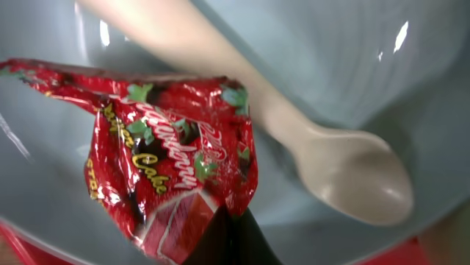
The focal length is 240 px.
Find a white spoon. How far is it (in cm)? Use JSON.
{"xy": [351, 170], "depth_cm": 9.2}
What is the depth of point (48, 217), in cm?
9.0
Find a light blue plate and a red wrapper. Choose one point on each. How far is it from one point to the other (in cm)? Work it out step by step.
Light blue plate: at (364, 59), depth ≈ 8.1 cm
Red wrapper: at (172, 166), depth ≈ 7.5 cm
Difference in the image plane ≈ 7.4 cm
Depth difference = 8.1 - 7.5 = 0.6 cm
Distance = √(difference in the image plane² + depth difference²) = √(7.4² + 0.6²) = 7.4 cm
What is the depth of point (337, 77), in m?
0.08
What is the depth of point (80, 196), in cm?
9.6
